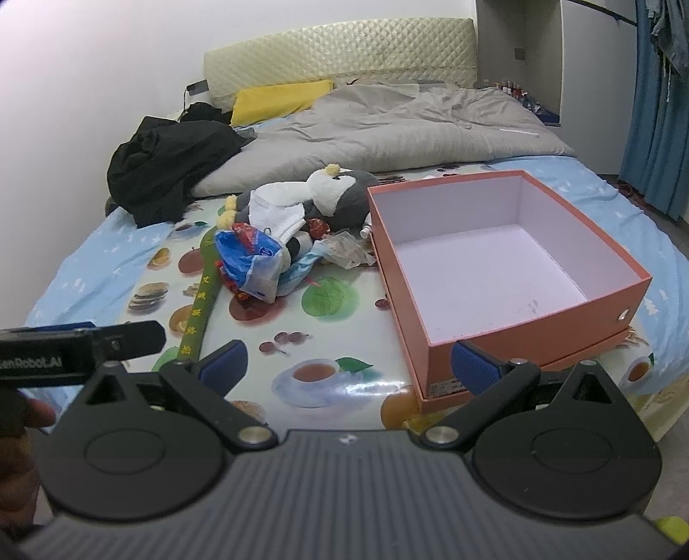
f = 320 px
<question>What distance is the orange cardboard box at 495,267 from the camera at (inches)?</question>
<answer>19.3 inches</answer>
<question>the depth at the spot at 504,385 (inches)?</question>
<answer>2.9 inches</answer>
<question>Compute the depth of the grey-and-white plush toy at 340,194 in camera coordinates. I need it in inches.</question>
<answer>22.6 inches</answer>
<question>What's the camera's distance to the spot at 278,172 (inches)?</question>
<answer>31.6 inches</answer>
